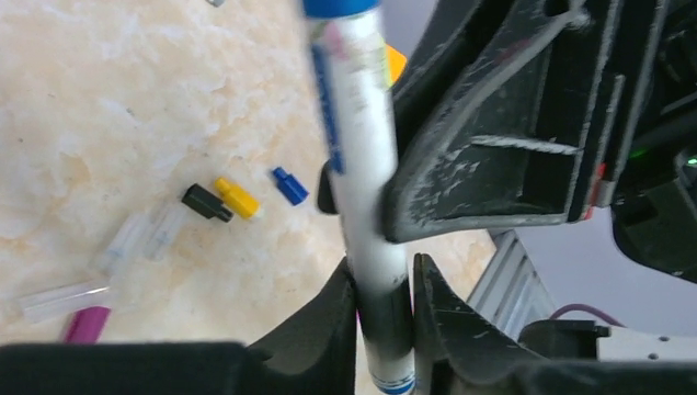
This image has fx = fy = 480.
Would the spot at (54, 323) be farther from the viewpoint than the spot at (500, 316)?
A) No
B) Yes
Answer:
A
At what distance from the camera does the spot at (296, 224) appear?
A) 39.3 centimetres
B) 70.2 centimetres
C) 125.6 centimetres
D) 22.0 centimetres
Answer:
A
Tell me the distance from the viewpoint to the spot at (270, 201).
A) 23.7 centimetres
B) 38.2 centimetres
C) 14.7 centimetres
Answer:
B
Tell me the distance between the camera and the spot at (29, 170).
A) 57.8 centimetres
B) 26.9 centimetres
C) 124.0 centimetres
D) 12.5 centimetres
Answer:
B
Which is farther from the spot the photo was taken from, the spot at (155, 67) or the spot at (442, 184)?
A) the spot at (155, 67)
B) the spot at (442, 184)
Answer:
A
